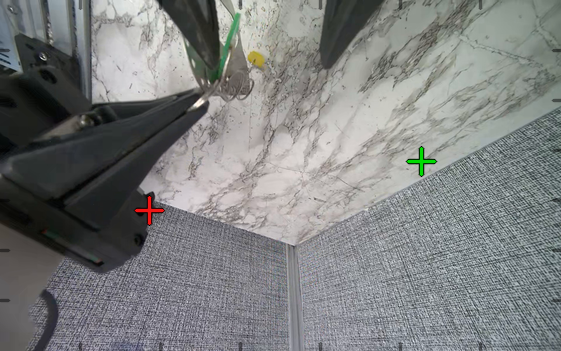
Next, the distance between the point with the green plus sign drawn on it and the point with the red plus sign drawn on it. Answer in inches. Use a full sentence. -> As the crow flies, the point with the green plus sign drawn on it to the point with the red plus sign drawn on it is 21.3 inches.
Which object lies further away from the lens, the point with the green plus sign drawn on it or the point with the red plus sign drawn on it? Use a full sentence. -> Between the point with the green plus sign drawn on it and the point with the red plus sign drawn on it, the greater distance from the camera belongs to the point with the green plus sign drawn on it.
